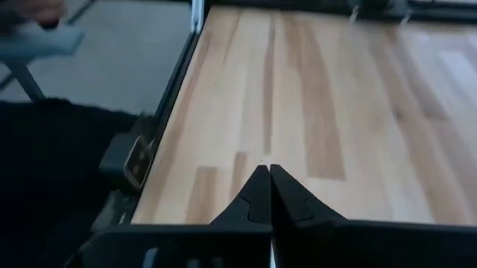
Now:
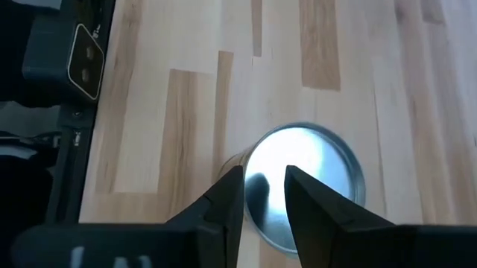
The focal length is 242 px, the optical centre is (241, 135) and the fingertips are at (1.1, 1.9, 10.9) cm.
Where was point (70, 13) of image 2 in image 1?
[135, 130]
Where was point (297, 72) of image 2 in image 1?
[301, 165]
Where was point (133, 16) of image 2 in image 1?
[176, 131]
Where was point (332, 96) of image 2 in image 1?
[338, 185]
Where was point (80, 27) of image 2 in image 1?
[139, 138]
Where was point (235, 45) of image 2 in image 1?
[249, 147]
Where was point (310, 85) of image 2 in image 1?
[315, 175]
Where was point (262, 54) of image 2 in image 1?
[271, 153]
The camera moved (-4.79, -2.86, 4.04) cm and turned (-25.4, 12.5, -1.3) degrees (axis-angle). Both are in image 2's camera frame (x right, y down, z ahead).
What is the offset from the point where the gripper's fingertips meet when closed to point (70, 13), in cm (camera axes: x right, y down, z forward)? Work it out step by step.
Match in image 1: (135, 130)
Lens distortion: small, but the shift is too small to rely on once the turn is undone
Estimated depth ≈ 15.5 cm
Right of the camera ≈ -11.1 cm
Down from the camera ≈ -7.9 cm
Offset = (right, down, depth) - fingertips = (-11.1, -7.9, 15.5) - (1.1, 1.9, 10.9) = (-12.2, -9.8, 4.6) cm
Would closing now pinch that exact spot? no
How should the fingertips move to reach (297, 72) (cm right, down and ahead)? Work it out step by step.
Match in image 1: (301, 165)
Lens distortion: small
Without the rotation = (301, 165) rotated by (25.4, -12.5, 1.3) degrees = (248, 56)
Disparity in x = 248 - 297 = -49 px
Pixels from centre = 248 - 241 = 7 px
Depth = (focal length * move right - pixels from centre * move ahead) / disparity = (242 * (-4.79) - 7 * 4.04) / (-49) = (-1159.18 - 28.28) / (-49) = -1187.46 / (-49) = 24.2 cm
Right of the camera = (x - centre x) * depth / focal length = (297 - 241) * 24.2 / 242 = 5.6 cm
Down from the camera = (y - centre y) * depth / focal length = (72 - 135) * 24.2 / 242 = -6.3 cm
Offset = (right, down, depth) - fingertips = (5.6, -6.3, 24.2) - (1.1, 1.9, 10.9) = (4.5, -8.2, 13.3) cm
Would closing now pinch that exact spot? no
